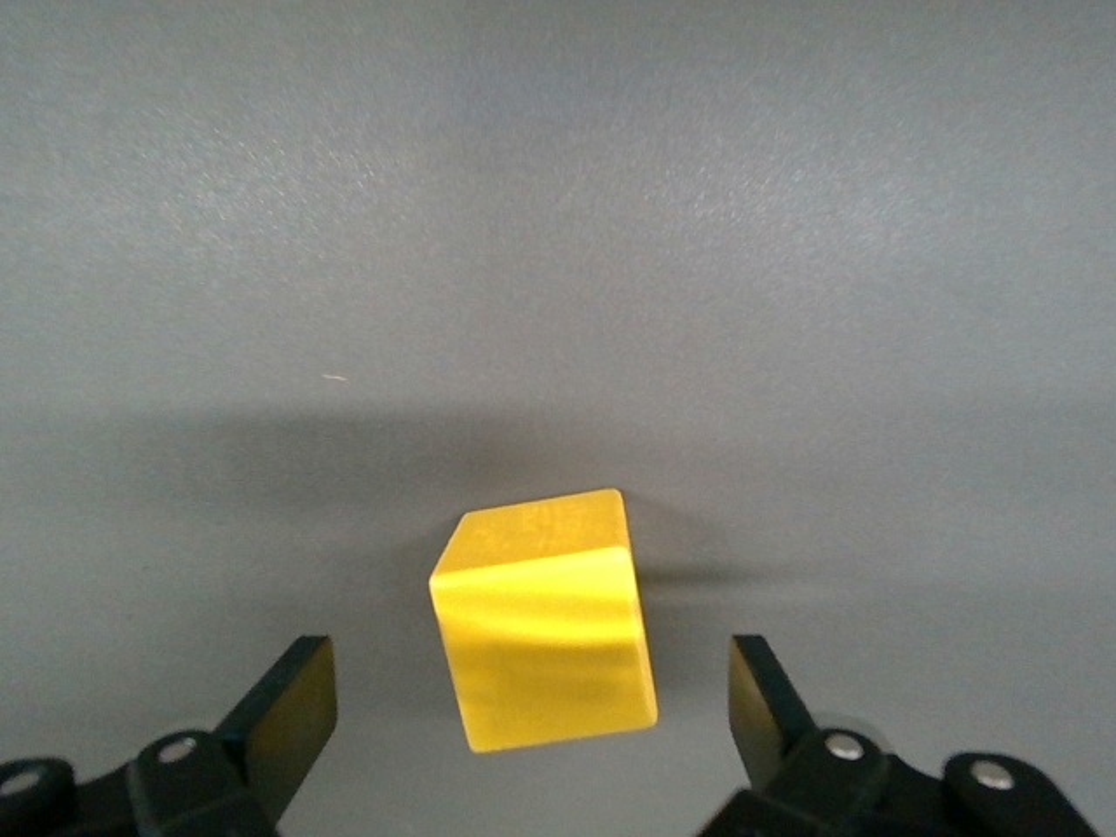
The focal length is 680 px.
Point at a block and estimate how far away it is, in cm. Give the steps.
Position in the image: (532, 583)
Edges: (443, 638), (639, 605)
Size in the image = sqrt((639 - 443)^2 + (638 - 605)^2) = 199 px
Actual size: about 4.6 cm
Distance = focal length * actual size / size in the image = 680 * 4.6 / 199 = 15.7 cm
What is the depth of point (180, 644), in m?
0.218
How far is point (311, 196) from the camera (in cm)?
19.4
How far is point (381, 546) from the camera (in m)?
0.212
